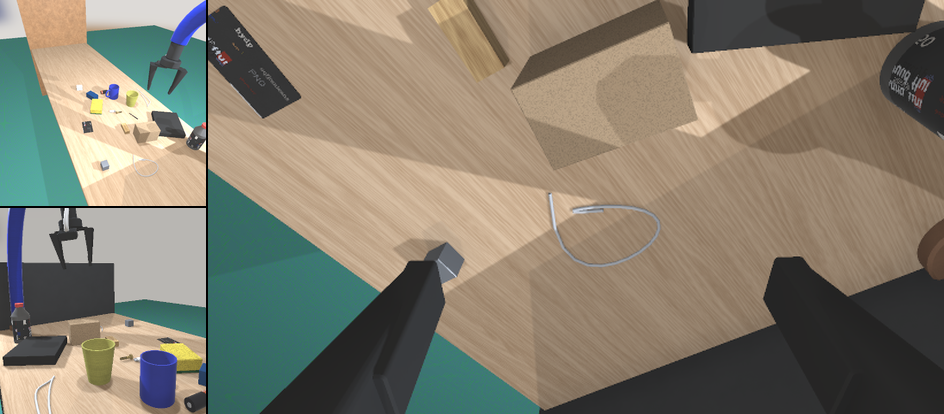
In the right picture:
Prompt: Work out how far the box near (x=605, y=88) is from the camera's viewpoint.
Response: The camera is 281 millimeters from the box near (x=605, y=88).

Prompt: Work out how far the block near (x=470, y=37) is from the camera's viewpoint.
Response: The camera is 328 millimeters from the block near (x=470, y=37).

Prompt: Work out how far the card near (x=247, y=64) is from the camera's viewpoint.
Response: The camera is 376 millimeters from the card near (x=247, y=64).

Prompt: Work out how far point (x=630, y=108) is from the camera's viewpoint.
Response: The camera is 288 millimeters from point (x=630, y=108).

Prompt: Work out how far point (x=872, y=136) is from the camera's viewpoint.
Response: The camera is 367 millimeters from point (x=872, y=136).

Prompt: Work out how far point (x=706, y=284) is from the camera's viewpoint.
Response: The camera is 483 millimeters from point (x=706, y=284).

